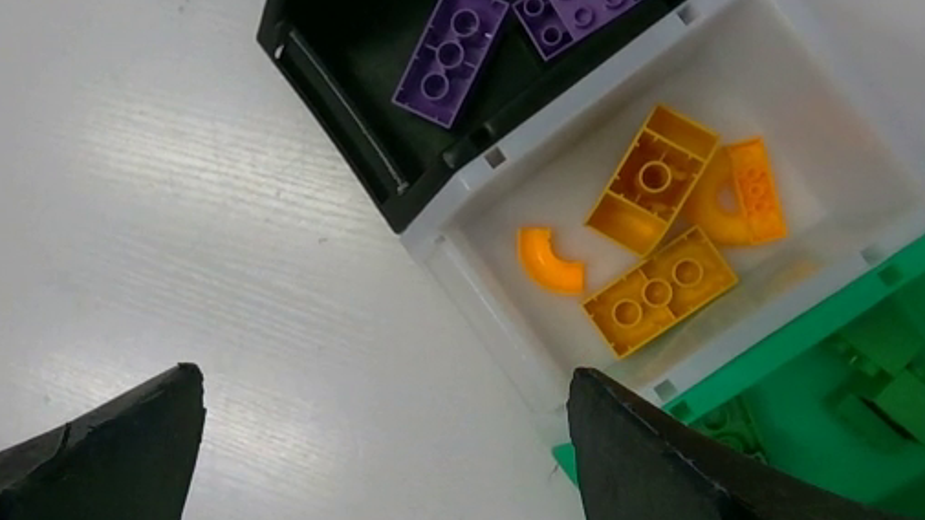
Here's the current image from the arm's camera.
How far left or right should I steer the arm to line up with the orange lego @ [689, 273]? No need to be exact.
=> Right: 131 mm.
Quick check: fingertips to the orange lego @ [689, 273], along the approach axis, how far? No need to be exact.
=> 134 mm.
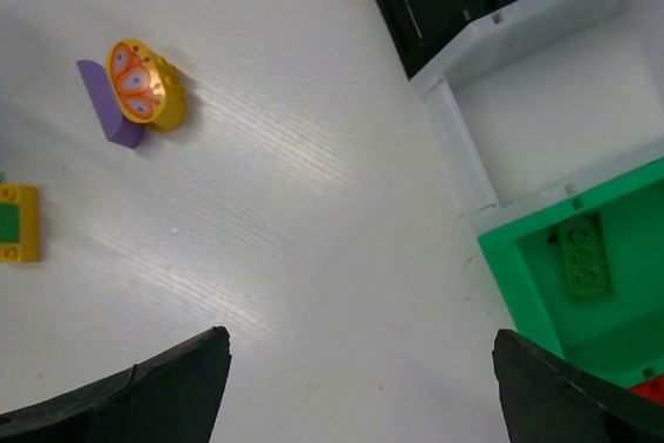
How far left or right should I steer the arm to line up with the green brick @ [4, 215]? No need to be exact.
=> Left: 287 mm.
Quick check: fingertips to the green brick @ [4, 215], along the approach axis, how far? No need to be exact.
=> 185 mm.
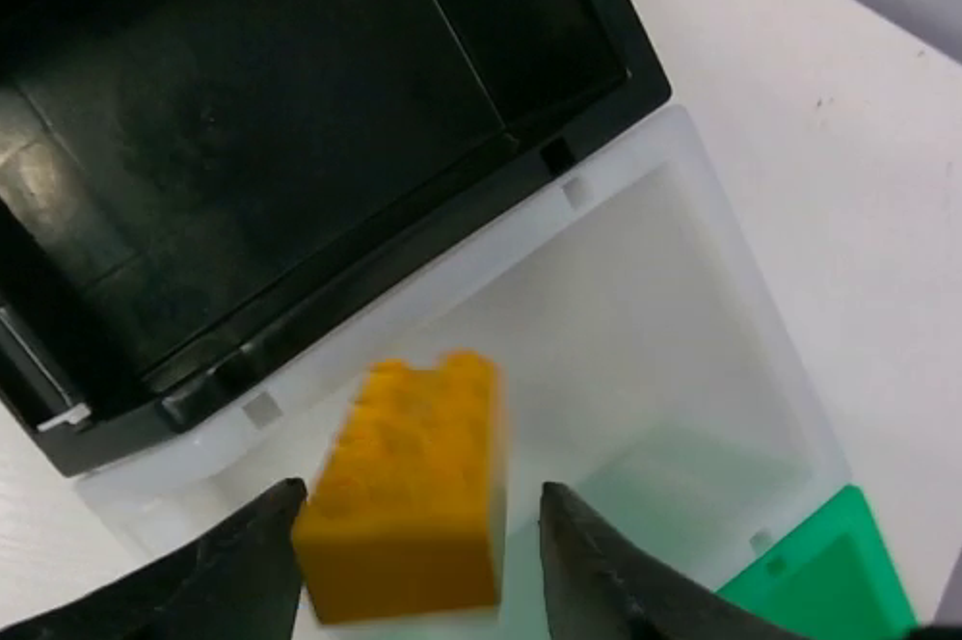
How far left or right should I steer the arm to line up with the orange lego? No need to be exact.
=> Left: 2 mm.
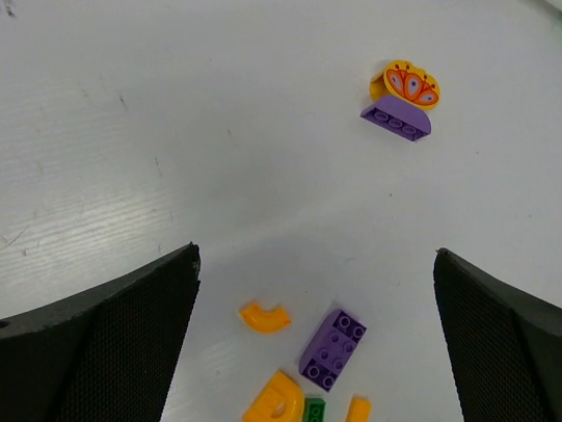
How far left or right should I steer the arm to line up with the purple brick @ [330, 348]? No need to be exact.
=> Right: 5 mm.
